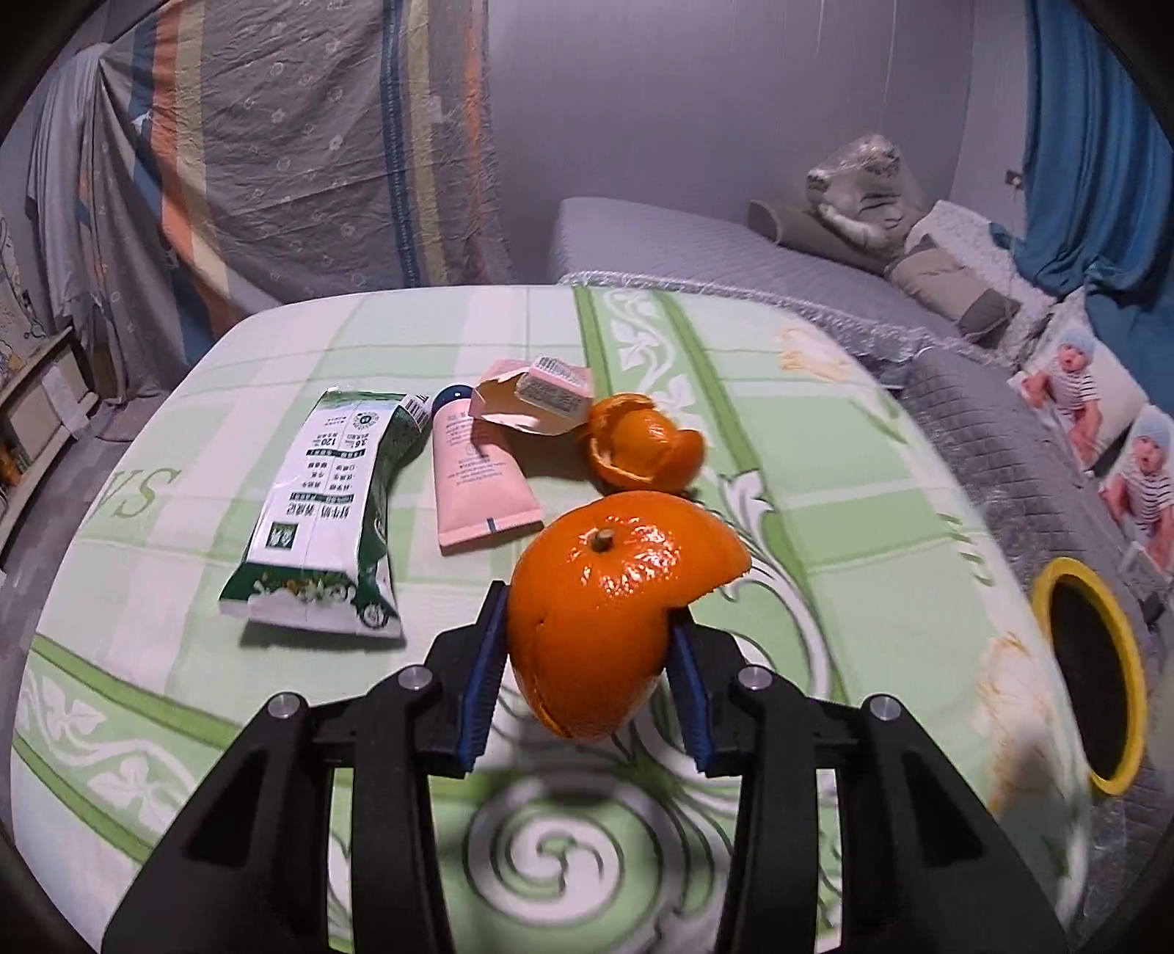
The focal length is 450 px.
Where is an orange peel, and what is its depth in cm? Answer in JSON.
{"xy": [602, 610], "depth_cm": 9.0}
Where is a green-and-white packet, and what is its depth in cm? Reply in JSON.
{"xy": [327, 514], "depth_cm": 17.7}
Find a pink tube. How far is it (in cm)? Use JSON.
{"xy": [474, 478], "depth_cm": 22.3}
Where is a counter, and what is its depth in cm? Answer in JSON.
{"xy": [221, 412], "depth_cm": 27.0}
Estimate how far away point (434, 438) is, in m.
0.242
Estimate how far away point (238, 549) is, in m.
0.189
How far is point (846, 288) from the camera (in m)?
1.125
